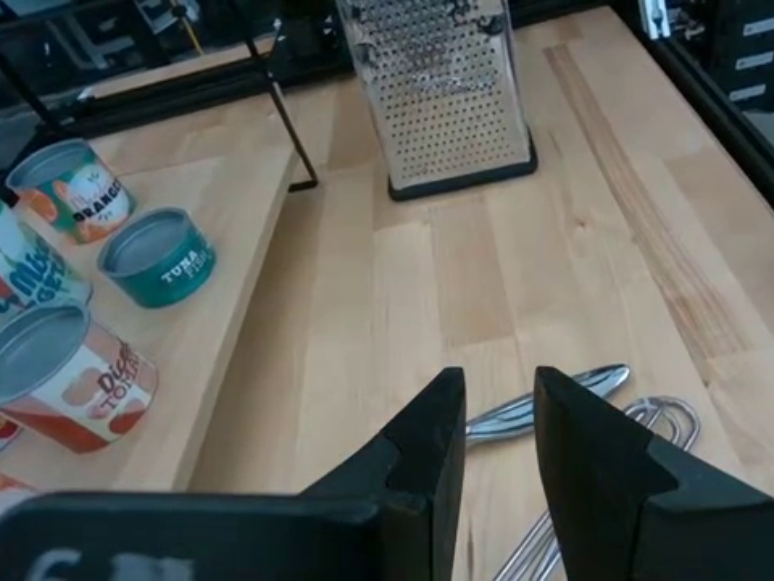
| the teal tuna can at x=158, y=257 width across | 5.9 cm |
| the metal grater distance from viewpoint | 35.9 cm |
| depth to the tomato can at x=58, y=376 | 25.2 cm |
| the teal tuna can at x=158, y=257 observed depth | 34.5 cm |
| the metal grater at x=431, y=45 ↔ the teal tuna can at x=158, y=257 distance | 23.3 cm |
